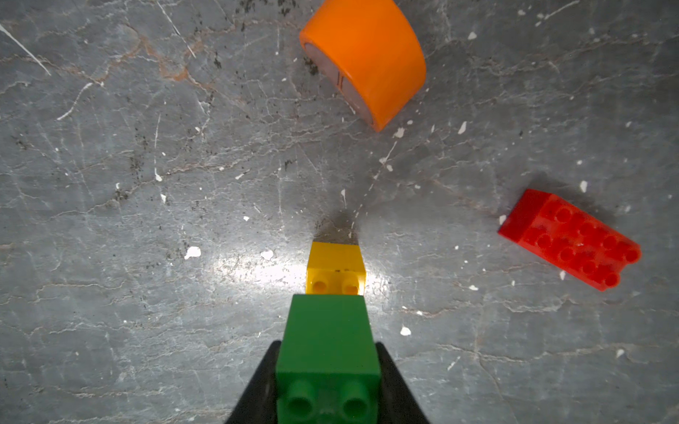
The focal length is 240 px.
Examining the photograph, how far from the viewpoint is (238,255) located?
0.545ft

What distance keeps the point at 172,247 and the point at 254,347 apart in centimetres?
9.1

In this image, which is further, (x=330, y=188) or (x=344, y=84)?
(x=330, y=188)

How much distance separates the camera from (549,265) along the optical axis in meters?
0.173

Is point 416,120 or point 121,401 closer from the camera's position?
point 416,120

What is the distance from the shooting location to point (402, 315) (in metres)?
0.179

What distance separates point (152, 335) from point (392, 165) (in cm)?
21.1

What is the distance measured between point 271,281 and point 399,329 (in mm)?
99

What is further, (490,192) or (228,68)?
(490,192)

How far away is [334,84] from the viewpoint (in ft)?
0.464

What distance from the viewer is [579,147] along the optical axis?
0.155 meters

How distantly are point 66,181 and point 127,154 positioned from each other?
0.154ft

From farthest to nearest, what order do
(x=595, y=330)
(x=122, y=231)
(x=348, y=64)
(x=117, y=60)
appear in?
(x=595, y=330) → (x=122, y=231) → (x=117, y=60) → (x=348, y=64)

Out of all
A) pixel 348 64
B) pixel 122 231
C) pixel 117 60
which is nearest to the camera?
pixel 348 64

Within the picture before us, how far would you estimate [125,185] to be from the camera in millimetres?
154

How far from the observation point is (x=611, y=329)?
7.27 inches

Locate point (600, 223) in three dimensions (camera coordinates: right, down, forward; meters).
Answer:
(0.150, 0.006, 0.147)

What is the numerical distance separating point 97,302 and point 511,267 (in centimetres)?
29.7

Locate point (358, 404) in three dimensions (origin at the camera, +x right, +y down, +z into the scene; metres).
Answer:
(0.006, 0.053, 0.072)

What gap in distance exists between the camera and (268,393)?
7.2cm

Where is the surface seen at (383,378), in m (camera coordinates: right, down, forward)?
(0.014, 0.050, 0.078)

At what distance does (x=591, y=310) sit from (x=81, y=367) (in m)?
0.388

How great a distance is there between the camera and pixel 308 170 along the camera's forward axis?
0.506ft
